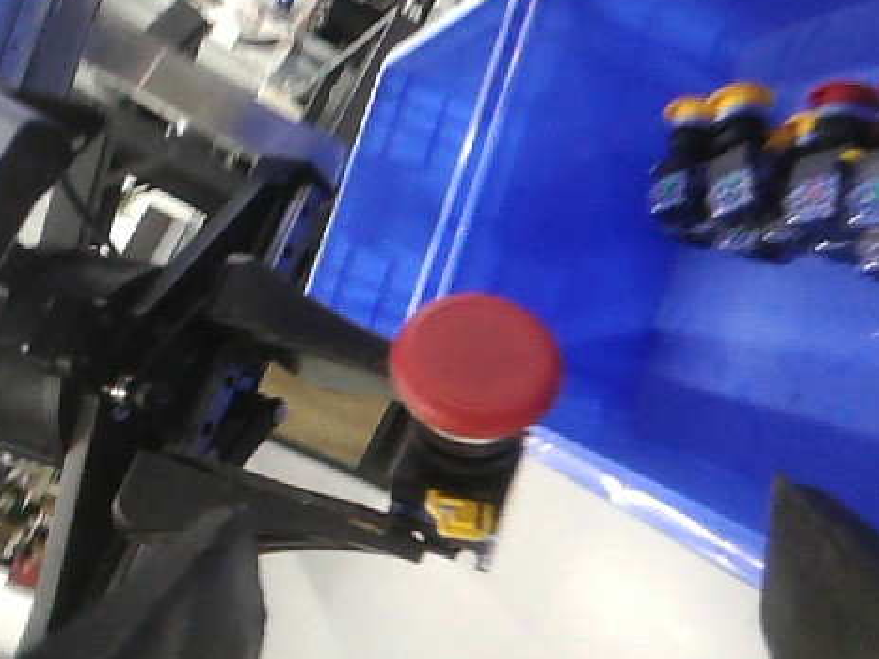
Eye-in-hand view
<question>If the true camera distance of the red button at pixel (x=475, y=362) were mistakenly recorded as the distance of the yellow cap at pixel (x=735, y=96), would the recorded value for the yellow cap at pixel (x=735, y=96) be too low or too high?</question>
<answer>Too low</answer>
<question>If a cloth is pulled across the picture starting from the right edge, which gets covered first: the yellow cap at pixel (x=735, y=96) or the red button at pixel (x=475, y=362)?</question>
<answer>The yellow cap</answer>
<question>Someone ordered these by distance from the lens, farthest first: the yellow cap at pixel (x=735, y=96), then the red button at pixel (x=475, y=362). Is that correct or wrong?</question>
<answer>Correct</answer>
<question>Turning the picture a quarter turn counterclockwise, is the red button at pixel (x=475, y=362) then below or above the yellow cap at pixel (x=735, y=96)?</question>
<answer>Below</answer>
